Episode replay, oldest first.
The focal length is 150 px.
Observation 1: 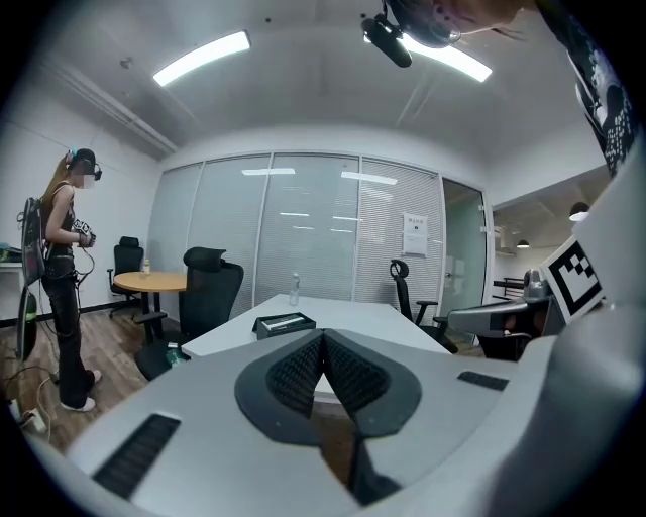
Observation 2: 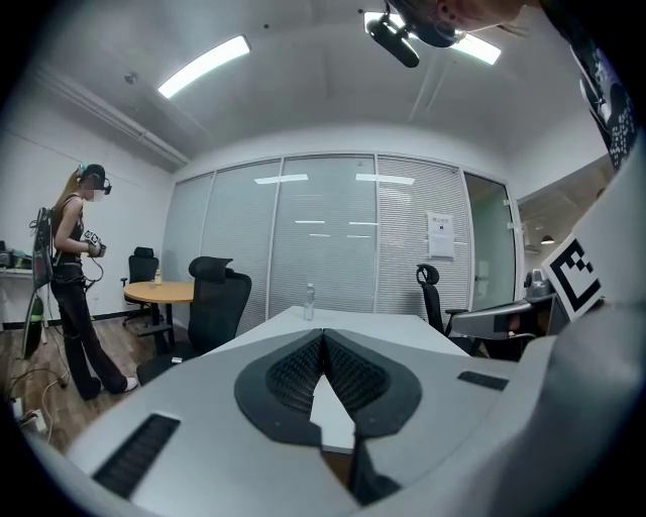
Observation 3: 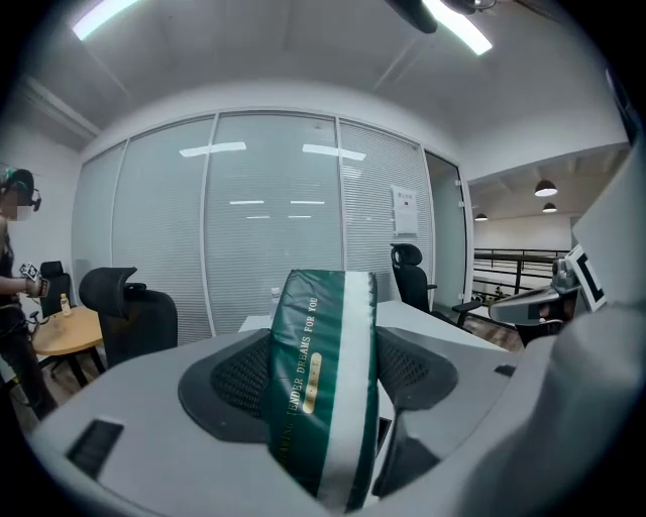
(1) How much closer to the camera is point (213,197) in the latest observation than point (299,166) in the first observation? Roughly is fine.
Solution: 70 cm.
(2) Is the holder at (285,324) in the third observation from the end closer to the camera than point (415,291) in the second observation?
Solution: Yes.
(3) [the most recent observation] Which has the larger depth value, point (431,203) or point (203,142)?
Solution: Point (431,203).
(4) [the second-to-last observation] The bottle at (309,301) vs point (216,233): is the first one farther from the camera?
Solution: No.
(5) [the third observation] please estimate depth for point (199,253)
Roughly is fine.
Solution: 95 cm.
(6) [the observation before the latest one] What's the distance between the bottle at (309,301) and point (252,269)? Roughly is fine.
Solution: 98 cm.
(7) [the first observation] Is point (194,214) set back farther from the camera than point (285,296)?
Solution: Yes.
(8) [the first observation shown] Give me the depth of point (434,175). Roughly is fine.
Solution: 160 cm.
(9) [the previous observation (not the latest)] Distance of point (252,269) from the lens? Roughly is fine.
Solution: 160 cm.
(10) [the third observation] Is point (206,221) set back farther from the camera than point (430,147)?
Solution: No.
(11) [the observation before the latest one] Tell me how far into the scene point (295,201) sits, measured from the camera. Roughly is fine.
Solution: 159 cm.
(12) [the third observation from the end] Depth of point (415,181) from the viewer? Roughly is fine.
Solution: 161 cm.
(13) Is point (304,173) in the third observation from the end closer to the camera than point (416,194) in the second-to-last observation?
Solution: No.
